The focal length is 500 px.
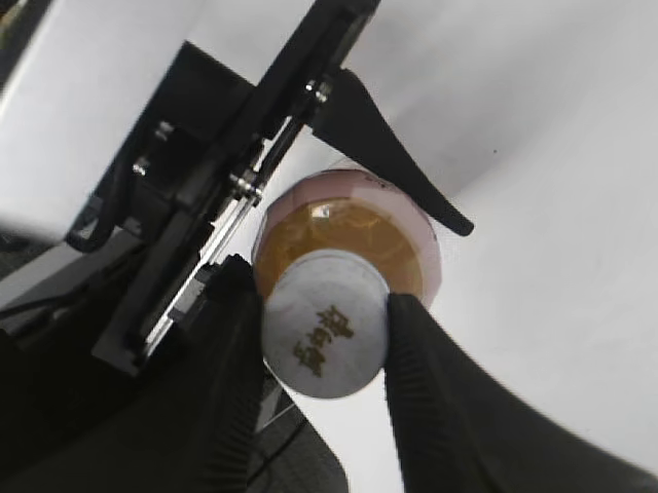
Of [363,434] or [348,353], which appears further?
[363,434]

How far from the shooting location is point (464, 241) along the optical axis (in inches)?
12.60

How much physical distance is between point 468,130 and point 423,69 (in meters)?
0.05

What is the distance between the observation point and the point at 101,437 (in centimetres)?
6.8

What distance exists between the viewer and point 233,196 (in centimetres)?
17.6

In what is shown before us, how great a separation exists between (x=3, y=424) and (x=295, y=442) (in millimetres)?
746

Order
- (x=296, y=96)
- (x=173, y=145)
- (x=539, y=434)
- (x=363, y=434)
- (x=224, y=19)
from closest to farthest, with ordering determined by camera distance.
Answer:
(x=539, y=434)
(x=173, y=145)
(x=296, y=96)
(x=224, y=19)
(x=363, y=434)

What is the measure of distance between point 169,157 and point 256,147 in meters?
0.03

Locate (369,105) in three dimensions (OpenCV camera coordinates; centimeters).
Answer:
(1.2, -4.0, 16.4)

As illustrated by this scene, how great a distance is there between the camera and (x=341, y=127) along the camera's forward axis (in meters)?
0.17

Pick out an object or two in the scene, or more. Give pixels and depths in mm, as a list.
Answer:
- cap [325, 323]: 108 mm

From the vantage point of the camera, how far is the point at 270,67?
6.36 inches

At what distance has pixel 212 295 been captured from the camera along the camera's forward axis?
0.18 metres

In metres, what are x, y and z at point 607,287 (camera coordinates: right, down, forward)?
(0.169, 0.036, 0.312)

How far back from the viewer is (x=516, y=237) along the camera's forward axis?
0.32m

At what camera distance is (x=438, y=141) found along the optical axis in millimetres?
312

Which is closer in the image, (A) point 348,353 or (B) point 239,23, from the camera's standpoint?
(A) point 348,353

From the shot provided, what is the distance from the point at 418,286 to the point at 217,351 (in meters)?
0.08
